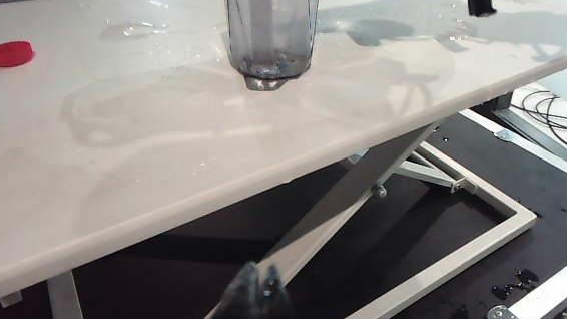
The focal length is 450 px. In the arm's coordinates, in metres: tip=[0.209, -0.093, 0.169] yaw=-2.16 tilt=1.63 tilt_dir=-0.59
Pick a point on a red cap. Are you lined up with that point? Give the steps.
Red cap: at (11, 54)
Where the gripper would land if it went straight down: below the image
Offset right in the image: about -0.249 m
Offset up in the image: about 0.300 m
Image right, in the arm's axes = (cos(yaw), sin(yaw)) = (cos(-2.16), sin(-2.16)) = (-0.556, -0.831)
Image up, in the arm's axes = (-sin(yaw), cos(yaw)) = (0.831, -0.556)
Move = offset right * image right + offset up * image up = -0.249 * (-0.556, -0.831) + 0.300 * (0.831, -0.556) = (0.388, 0.040) m
Goal = tip + move = (0.209, -0.093) + (0.388, 0.040) = (0.597, -0.053) m
Length of the move = sqrt(0.388^2 + 0.040^2) = 0.390 m
Lined up (within 0.02 m)? 0.390 >= 0.02, so no
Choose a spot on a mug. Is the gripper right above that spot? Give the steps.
Mug: at (269, 9)
Where the gripper would land if it went straight down: below the image
Offset right in the image: about -0.020 m
Offset up in the image: about 0.261 m
Image right, in the arm's axes = (cos(yaw), sin(yaw)) = (cos(-2.16), sin(-2.16)) = (-0.556, -0.831)
Image up, in the arm's axes = (-sin(yaw), cos(yaw)) = (0.831, -0.556)
Move = offset right * image right + offset up * image up = -0.020 * (-0.556, -0.831) + 0.261 * (0.831, -0.556) = (0.228, -0.128) m
Goal = tip + move = (0.209, -0.093) + (0.228, -0.128) = (0.437, -0.221) m
Length of the move = sqrt(0.228^2 + (-0.128)^2) = 0.261 m
Lined up (within 0.02 m)? 0.261 >= 0.02, so no
